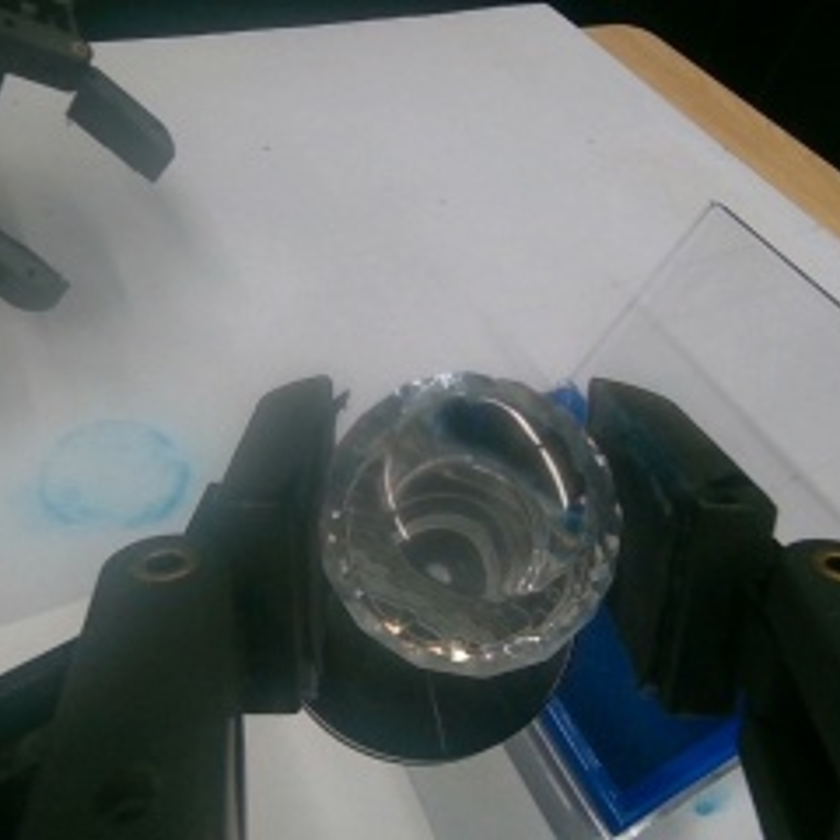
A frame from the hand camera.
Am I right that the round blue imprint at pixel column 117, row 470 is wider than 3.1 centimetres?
Yep
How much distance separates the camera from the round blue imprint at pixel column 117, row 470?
10.2 inches.
